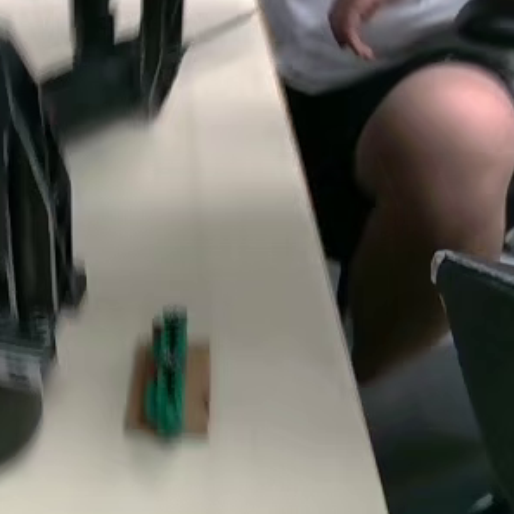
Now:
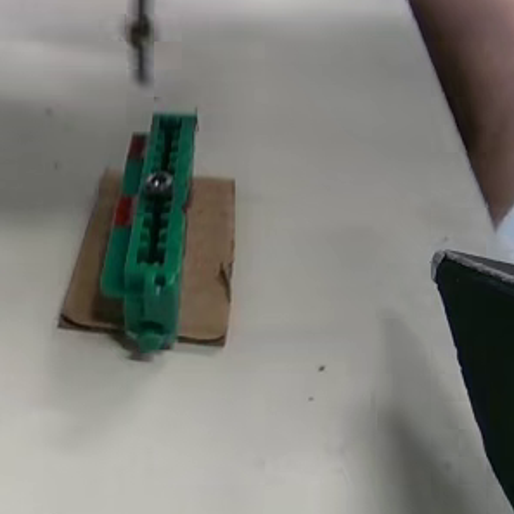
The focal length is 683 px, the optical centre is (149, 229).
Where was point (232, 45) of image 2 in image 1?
[205, 243]
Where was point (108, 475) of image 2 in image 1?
[156, 505]
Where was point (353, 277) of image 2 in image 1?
[274, 396]
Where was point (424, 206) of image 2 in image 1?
[314, 350]
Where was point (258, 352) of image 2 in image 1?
[225, 440]
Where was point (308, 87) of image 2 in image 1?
[251, 271]
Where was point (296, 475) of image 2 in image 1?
[244, 500]
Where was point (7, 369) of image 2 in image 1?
[101, 456]
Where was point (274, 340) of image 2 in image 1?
[233, 433]
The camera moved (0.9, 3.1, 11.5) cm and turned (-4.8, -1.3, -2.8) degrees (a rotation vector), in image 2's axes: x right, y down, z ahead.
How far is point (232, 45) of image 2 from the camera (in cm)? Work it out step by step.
Same point in image 1: (205, 243)
Lens distortion: small
Without the rotation = (205, 243) rotated by (4.8, 1.3, 2.8) degrees = (221, 189)
Disparity in y = 189 - 45 = 144 px
Pixels from centre = 189 - 229 = -40 px
Depth = (focal length * move down - pixels from centre * move ahead) / disparity = (683 * 3.1 - (-40) * 11.5) / 144 = (2117.3 - (-460)) / 144 = 2577.3 / 144 = 17.9 cm
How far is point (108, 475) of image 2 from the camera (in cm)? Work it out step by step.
Same point in image 1: (156, 505)
Lens distortion: small
Without the rotation = (156, 505) rotated by (4.8, 1.3, 2.8) degrees = (159, 441)
Disparity in x = 159 - 108 = 51 px
Pixels from centre = 159 - 149 = 10 px
Depth = (focal length * move right - pixels from centre * move ahead) / disparity = (683 * 0.9 - 10 * 11.5) / 51 = (614.7 - 115) / 51 = 499.7 / 51 = 9.8 cm
